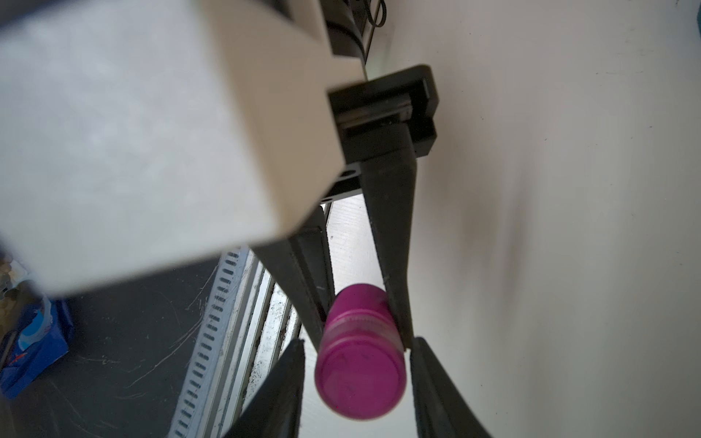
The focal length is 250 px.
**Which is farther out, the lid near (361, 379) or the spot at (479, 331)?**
spot at (479, 331)

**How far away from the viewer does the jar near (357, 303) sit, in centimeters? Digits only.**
10.2

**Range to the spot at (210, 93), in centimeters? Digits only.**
3.0

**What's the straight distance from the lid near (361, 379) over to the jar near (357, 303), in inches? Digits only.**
1.0

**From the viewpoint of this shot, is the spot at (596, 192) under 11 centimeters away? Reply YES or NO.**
NO

